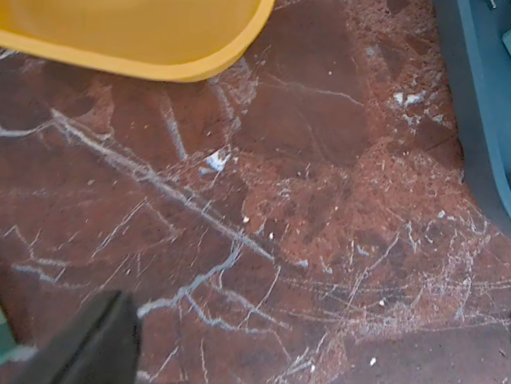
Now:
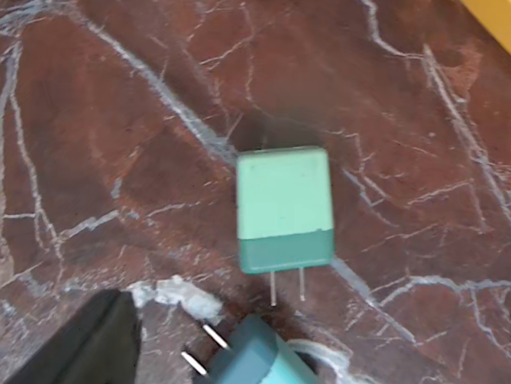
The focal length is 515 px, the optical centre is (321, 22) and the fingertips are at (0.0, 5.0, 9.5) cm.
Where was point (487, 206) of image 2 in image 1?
[171, 212]
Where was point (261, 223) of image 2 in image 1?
out of view
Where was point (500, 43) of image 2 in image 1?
[108, 71]
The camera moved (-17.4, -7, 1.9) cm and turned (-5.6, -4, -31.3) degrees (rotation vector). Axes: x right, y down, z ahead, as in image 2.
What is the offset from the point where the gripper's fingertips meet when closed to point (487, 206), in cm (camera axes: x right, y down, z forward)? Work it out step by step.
In image 1: (171, 212)
Lens distortion: small
Without the rotation = (171, 212) rotated by (5.6, 4, 31.3) degrees = (151, 65)
Shift in x = 151 - 487 = -336 px
Pixels from centre = 151 - 321 = -170 px
Depth = (focal length * move right - pixels from centre * move ahead) / shift = (515 * (-17.4) - (-170) * 1.9) / (-336) = (-8961 - (-323)) / (-336) = -8638 / (-336) = 25.7 cm
Right of the camera ≈ 8.3 cm
Down from the camera ≈ 8.6 cm
From the fingertips = (right, down, depth) - fingertips = (8.3, 8.6, 25.7) - (0.0, 5.0, 9.5) = (8.3, 3.6, 16.2) cm
Between the fingers? no
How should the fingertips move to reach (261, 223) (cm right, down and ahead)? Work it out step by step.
In image 1: out of view, so can't triangulate
Estimated depth ≈ 21.7 cm
Right of the camera ≈ -2.5 cm
Down from the camera ≈ 7.9 cm
From the fingertips = (right, down, depth) - fingertips = (-2.5, 7.9, 21.7) - (0.0, 5.0, 9.5) = (-2.5, 2.9, 12.2) cm
Between the fingers? no
